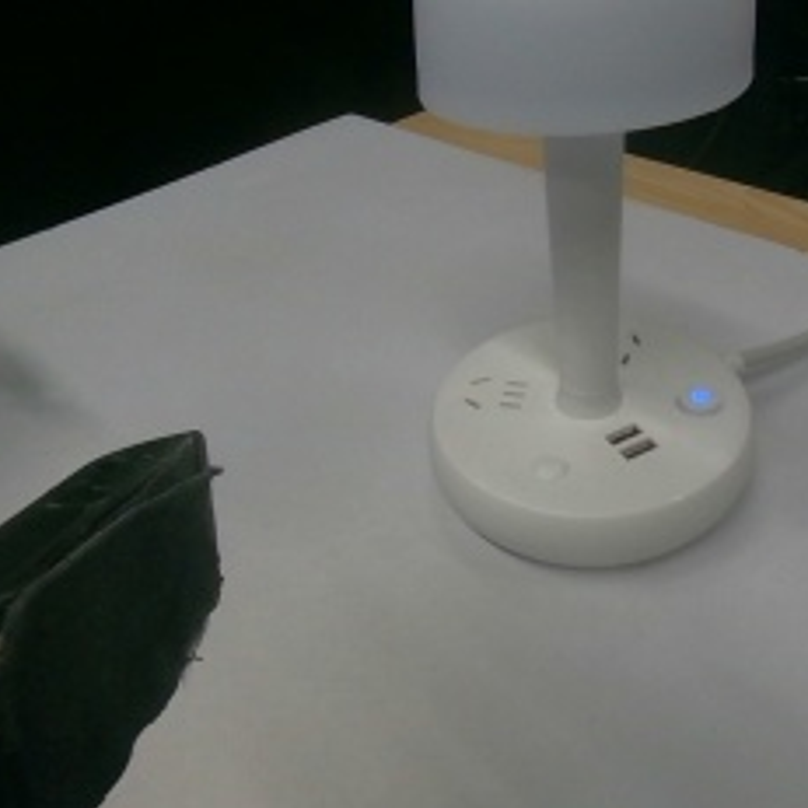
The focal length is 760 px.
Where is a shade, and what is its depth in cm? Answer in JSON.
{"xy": [564, 68], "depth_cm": 16.9}
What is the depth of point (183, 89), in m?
0.689
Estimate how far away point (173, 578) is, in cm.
7.7
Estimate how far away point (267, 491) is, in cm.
29.5
